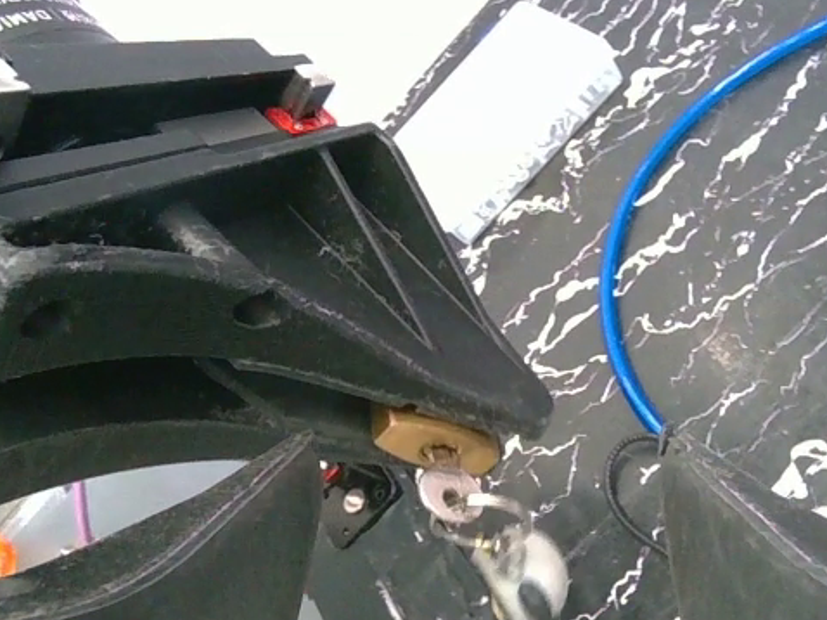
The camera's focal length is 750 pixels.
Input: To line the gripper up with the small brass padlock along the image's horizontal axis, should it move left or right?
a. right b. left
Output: b. left
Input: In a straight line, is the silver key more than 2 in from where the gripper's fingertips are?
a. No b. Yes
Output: a. No
